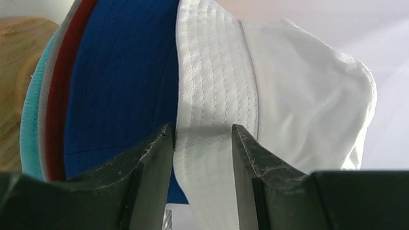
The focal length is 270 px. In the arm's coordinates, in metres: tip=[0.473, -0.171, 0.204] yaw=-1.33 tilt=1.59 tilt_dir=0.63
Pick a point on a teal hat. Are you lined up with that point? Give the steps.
Teal hat: at (29, 131)
Going straight down, the gripper lands at: (198, 129)
Gap right in the image ≈ -0.004 m
Gap up in the image ≈ -0.001 m
Image right, in the arm's axes = (cos(yaw), sin(yaw)) = (cos(-1.33), sin(-1.33)) = (0.238, -0.971)
Image up, in the arm's axes = (-sin(yaw), cos(yaw)) = (0.971, 0.238)
Move = gap right * image right + gap up * image up = -0.004 * (0.238, -0.971) + (-0.001) * (0.971, 0.238) = (-0.002, 0.004) m
Goal = tip + move = (0.473, -0.171) + (-0.002, 0.004) = (0.471, -0.167) m
Distance to move = sqrt((-0.002)^2 + 0.004^2) = 0.004 m
Lined up (within 0.02 m)? 0.004 < 0.02, so yes
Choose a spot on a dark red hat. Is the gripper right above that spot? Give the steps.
Dark red hat: at (66, 76)
Going straight down, the gripper lands at: (198, 129)
Gap right in the image ≈ -0.031 m
Gap up in the image ≈ 0.011 m
Image right, in the arm's axes = (cos(yaw), sin(yaw)) = (cos(-1.33), sin(-1.33)) = (0.238, -0.971)
Image up, in the arm's axes = (-sin(yaw), cos(yaw)) = (0.971, 0.238)
Move = gap right * image right + gap up * image up = -0.031 * (0.238, -0.971) + 0.011 * (0.971, 0.238) = (0.003, 0.033) m
Goal = tip + move = (0.473, -0.171) + (0.003, 0.033) = (0.476, -0.138) m
Distance to move = sqrt(0.003^2 + 0.033^2) = 0.033 m
Lined up (within 0.02 m)? 0.033 >= 0.02, so no
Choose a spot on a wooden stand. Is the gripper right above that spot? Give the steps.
Wooden stand: at (17, 56)
Going straight down, the gripper lands at: (198, 129)
Gap right in the image ≈ -0.021 m
Gap up in the image ≈ 0.086 m
Image right, in the arm's axes = (cos(yaw), sin(yaw)) = (cos(-1.33), sin(-1.33)) = (0.238, -0.971)
Image up, in the arm's axes = (-sin(yaw), cos(yaw)) = (0.971, 0.238)
Move = gap right * image right + gap up * image up = -0.021 * (0.238, -0.971) + 0.086 * (0.971, 0.238) = (0.079, 0.041) m
Goal = tip + move = (0.473, -0.171) + (0.079, 0.041) = (0.552, -0.130) m
Distance to move = sqrt(0.079^2 + 0.041^2) = 0.089 m
Lined up (within 0.02 m)? 0.089 >= 0.02, so no
